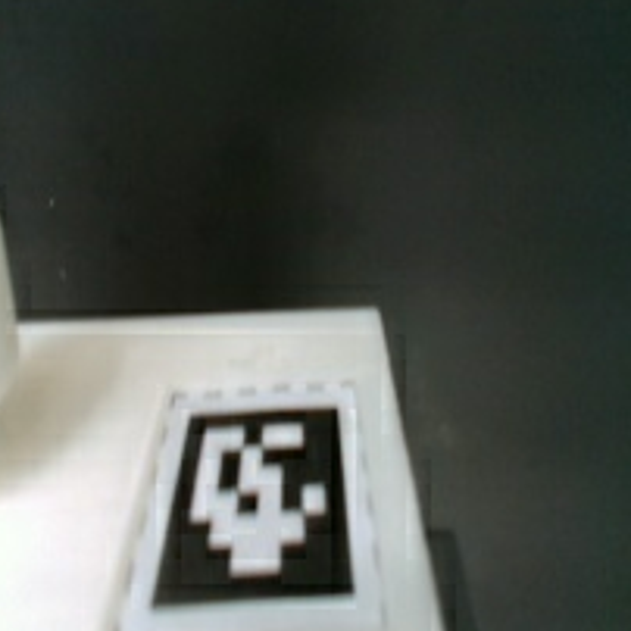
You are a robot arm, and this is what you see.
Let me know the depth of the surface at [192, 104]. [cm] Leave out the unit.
12.4

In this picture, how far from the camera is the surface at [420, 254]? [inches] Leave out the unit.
5.3

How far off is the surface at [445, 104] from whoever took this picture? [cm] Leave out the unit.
12.6

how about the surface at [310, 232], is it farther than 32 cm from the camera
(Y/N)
N.

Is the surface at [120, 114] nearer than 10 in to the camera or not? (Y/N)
Y.

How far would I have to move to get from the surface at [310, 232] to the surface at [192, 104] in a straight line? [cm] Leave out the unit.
3.6

